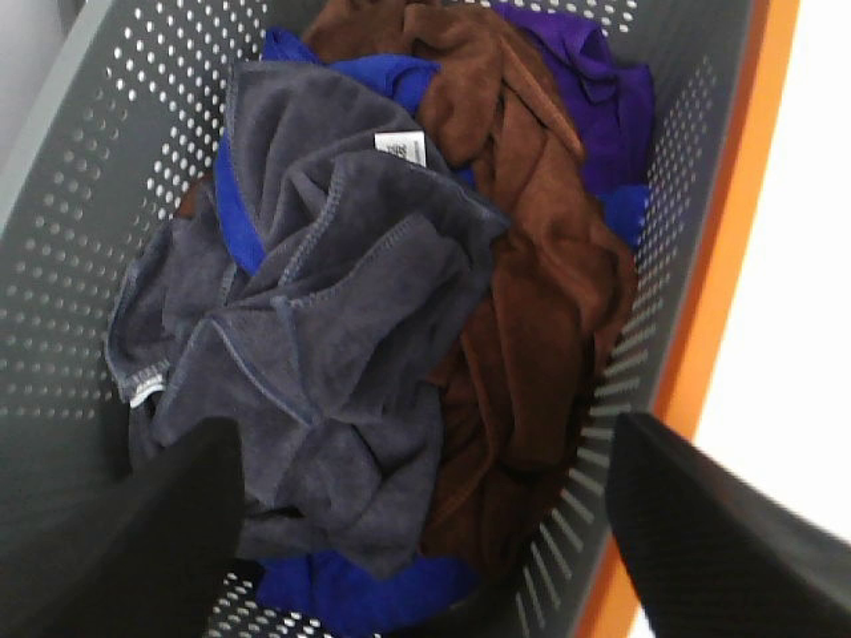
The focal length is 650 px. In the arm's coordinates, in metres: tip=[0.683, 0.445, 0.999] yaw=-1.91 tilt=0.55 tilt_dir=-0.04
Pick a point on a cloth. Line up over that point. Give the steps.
Cloth: at (323, 344)
Going straight down, the gripper lands at: (485, 425)
Error right in the image ~ -0.065 m
Error up in the image ~ 0.033 m
Image right, in the arm's axes = (cos(yaw), sin(yaw)) = (cos(-1.91), sin(-1.91)) = (-0.333, -0.943)
Image up, in the arm's axes = (-sin(yaw), cos(yaw)) = (0.943, -0.333)
Move = error right * image right + error up * image up = -0.065 * (-0.333, -0.943) + 0.033 * (0.943, -0.333) = (0.053, 0.050) m
New position = tip + move = (0.683, 0.445) + (0.053, 0.050) = (0.736, 0.495) m
Distance to move = sqrt(0.053**2 + 0.050**2) = 0.073 m
Lined up to begin with (within 0.02 m)? 0.073 >= 0.02, so no
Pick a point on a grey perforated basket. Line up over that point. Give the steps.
Grey perforated basket: at (122, 129)
Going straight down, the gripper lands at: (485, 425)
Error right in the image ~ -0.170 m
Error up in the image ~ 0.137 m
Image right, in the arm's axes = (cos(yaw), sin(yaw)) = (cos(-1.91), sin(-1.91)) = (-0.333, -0.943)
Image up, in the arm's axes = (-sin(yaw), cos(yaw)) = (0.943, -0.333)
Move = error right * image right + error up * image up = -0.170 * (-0.333, -0.943) + 0.137 * (0.943, -0.333) = (0.186, 0.115) m
New position = tip + move = (0.683, 0.445) + (0.186, 0.115) = (0.869, 0.560) m
Distance to move = sqrt(0.186**2 + 0.115**2) = 0.219 m
Lined up to begin with (within 0.02 m)? 0.219 >= 0.02, so no
